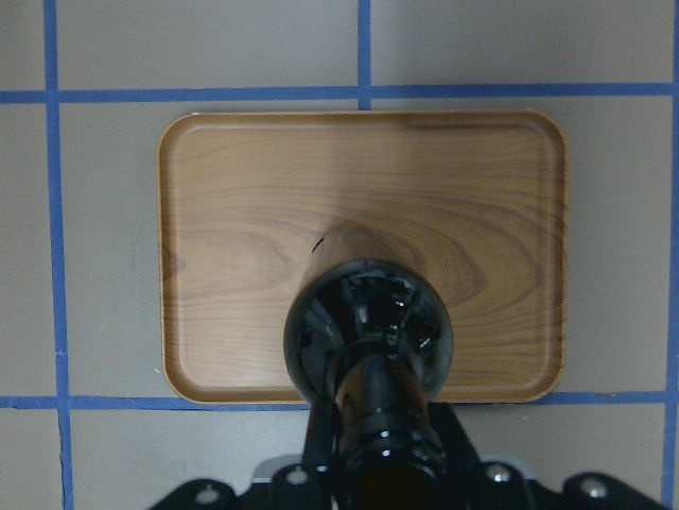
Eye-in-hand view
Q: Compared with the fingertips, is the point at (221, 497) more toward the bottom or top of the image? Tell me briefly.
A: The point at (221, 497) is closer to the bottom edge than the fingertips.
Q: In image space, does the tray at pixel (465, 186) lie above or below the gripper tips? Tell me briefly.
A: In the photo, the tray at pixel (465, 186) is above the gripper tips.
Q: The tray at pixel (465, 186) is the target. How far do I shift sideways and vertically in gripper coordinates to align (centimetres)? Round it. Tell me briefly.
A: Move the gripper 8 cm right and 9 cm up.
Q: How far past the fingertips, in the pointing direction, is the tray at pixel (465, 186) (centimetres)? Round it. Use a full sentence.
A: The along-axis distance from the fingertips to the tray at pixel (465, 186) works out to 23 cm.
